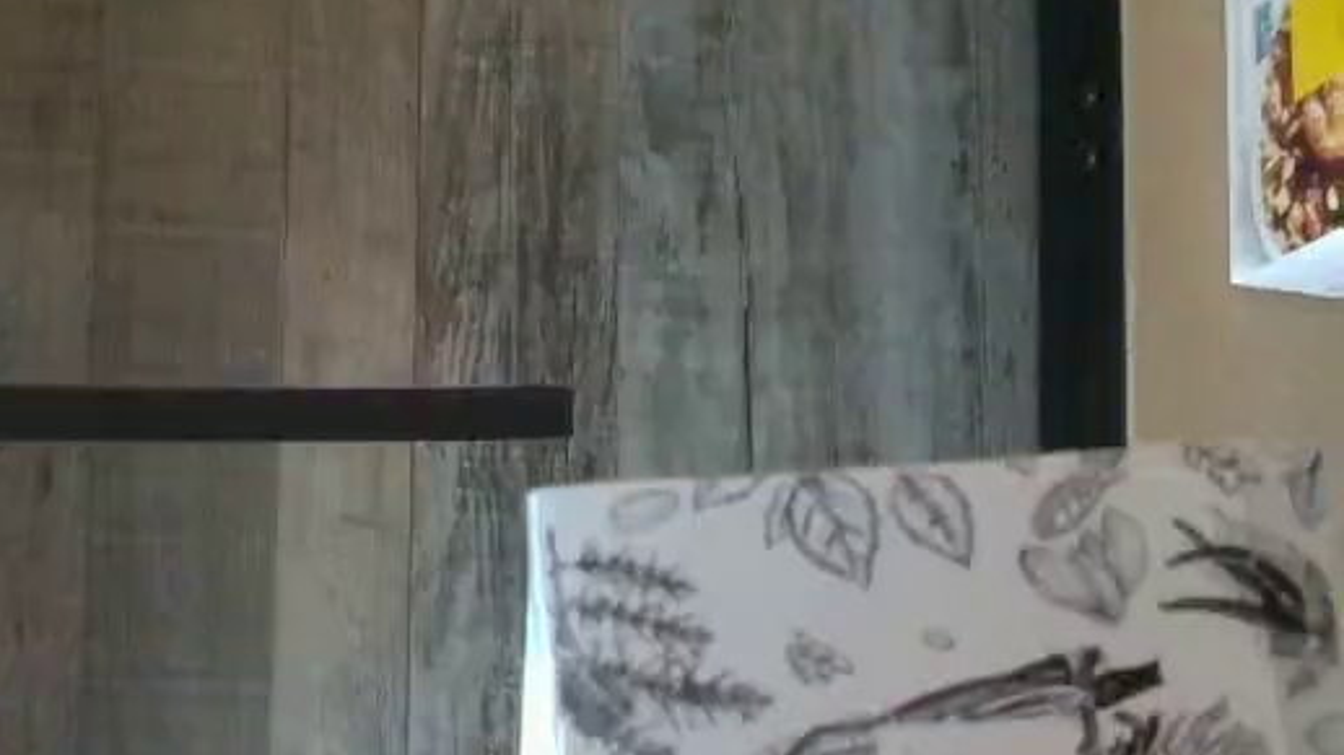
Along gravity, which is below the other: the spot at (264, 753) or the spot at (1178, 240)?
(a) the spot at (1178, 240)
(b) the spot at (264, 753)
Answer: (b) the spot at (264, 753)
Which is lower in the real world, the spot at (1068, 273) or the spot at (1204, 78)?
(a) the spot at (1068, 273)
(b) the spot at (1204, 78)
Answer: (a) the spot at (1068, 273)
